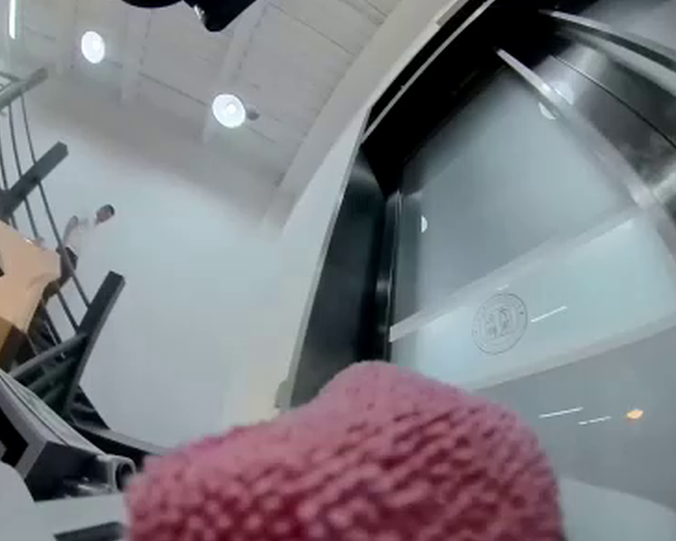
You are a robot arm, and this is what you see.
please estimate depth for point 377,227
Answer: 120.5 centimeters from the camera.
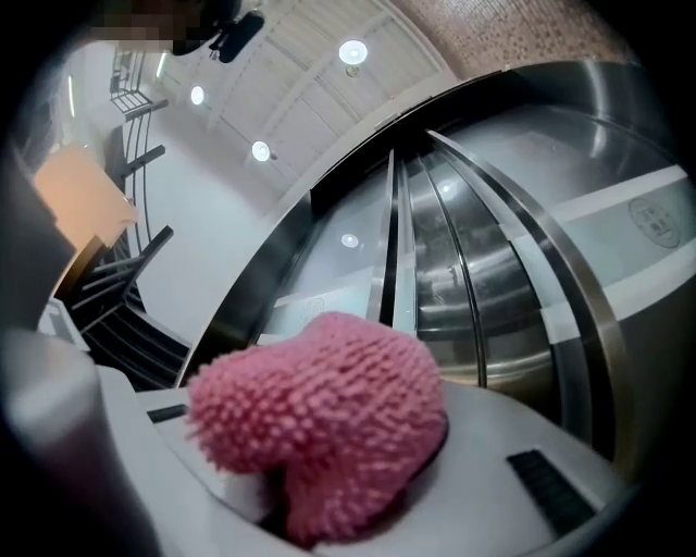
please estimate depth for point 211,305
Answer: 296.5 centimeters from the camera.
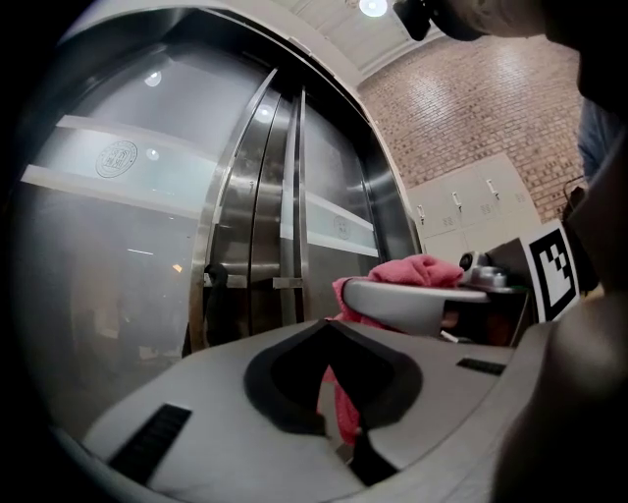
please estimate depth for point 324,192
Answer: 70.9 centimeters from the camera.
